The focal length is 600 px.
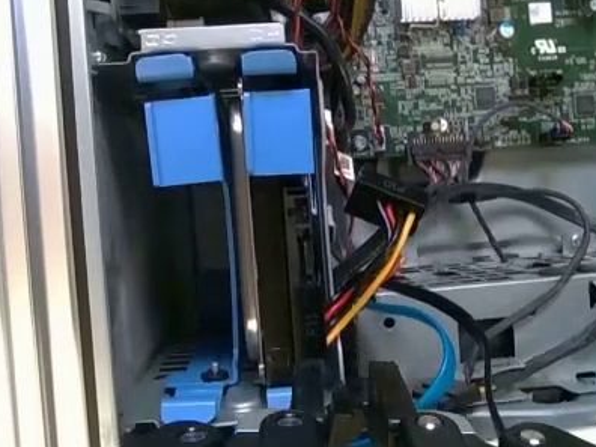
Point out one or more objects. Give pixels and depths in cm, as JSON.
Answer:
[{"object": "disk", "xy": [276, 256], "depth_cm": 19.3}]

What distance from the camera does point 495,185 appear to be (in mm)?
324

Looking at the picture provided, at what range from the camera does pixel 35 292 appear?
341 millimetres

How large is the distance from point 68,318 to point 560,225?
11.36 inches

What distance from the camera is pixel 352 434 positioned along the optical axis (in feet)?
0.57

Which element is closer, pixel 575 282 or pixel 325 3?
pixel 575 282

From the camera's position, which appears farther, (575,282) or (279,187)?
(575,282)

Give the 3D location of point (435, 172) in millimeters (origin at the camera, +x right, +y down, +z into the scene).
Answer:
(75, -28, 323)

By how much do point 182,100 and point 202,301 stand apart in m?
0.17

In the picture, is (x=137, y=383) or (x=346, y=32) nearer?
(x=137, y=383)

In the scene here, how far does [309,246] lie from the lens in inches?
7.56

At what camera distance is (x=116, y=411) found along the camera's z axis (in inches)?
7.02

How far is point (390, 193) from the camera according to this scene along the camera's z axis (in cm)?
18.2

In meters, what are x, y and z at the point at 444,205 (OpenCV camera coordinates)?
(0.083, -0.010, 0.337)

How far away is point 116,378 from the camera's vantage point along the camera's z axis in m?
0.18

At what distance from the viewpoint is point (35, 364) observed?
0.34m

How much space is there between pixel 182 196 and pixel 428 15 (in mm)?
166

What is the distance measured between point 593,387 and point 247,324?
15.0cm
